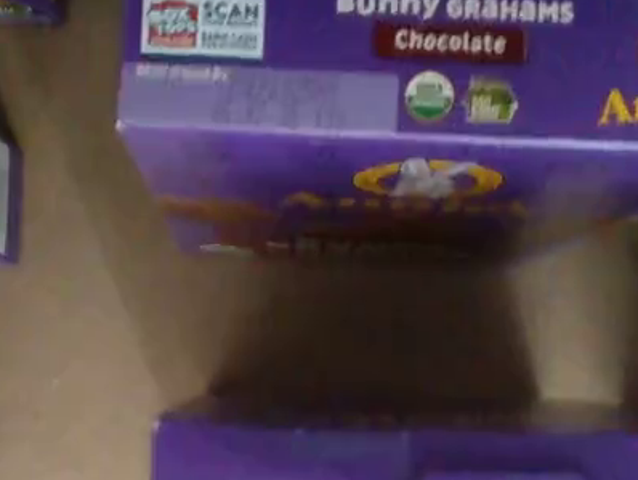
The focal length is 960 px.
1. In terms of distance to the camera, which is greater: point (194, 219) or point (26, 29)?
Point (26, 29)
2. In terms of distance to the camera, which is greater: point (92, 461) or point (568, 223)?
Point (92, 461)
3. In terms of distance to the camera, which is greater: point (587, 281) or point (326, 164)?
Point (587, 281)
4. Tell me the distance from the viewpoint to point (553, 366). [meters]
0.395 m
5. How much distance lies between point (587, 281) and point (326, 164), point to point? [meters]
0.215 m
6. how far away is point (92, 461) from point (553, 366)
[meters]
0.190 m
